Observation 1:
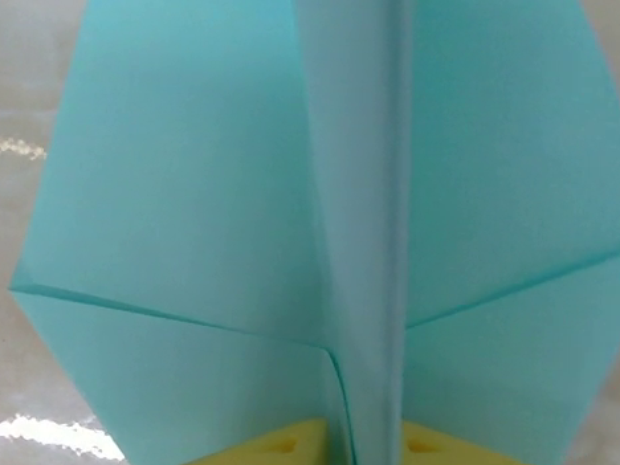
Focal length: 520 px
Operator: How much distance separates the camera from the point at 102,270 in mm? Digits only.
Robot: 91
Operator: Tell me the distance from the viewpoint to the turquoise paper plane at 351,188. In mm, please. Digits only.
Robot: 88
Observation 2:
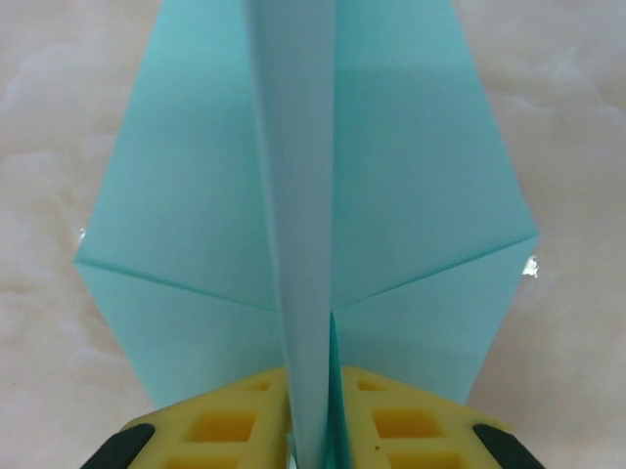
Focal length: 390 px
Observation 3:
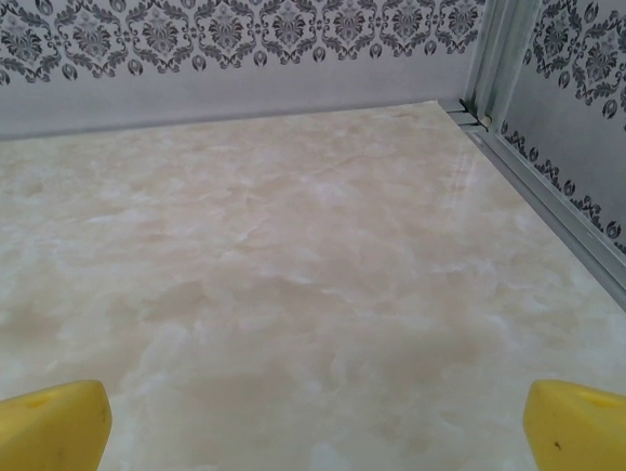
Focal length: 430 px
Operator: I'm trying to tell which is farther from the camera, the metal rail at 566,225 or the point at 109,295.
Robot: metal rail at 566,225
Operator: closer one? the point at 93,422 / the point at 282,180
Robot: point at 93,422
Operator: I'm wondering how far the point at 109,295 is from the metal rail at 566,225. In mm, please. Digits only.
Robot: 309
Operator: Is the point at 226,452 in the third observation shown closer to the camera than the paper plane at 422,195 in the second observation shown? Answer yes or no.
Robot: No
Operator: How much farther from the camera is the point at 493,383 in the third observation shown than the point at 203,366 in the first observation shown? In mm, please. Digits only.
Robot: 120
